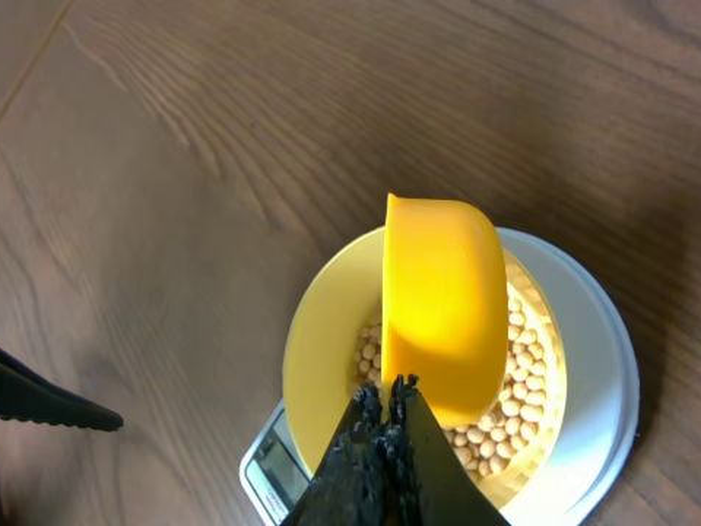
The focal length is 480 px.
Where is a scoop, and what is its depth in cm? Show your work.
Location: (443, 253)
Edge pixels: (383, 309), (506, 312)
Apparent size = √((506 − 383)² + (312 − 309)²) = 123 px
Physical size ≈ 3.1 cm
Distance = focal length × physical size / apparent size = 480 × 3.1 / 123 = 12.1 cm
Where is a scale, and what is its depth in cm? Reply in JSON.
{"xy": [567, 488], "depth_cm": 18.7}
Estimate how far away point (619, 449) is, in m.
0.192
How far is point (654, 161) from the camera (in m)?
0.236
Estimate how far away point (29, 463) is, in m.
0.437
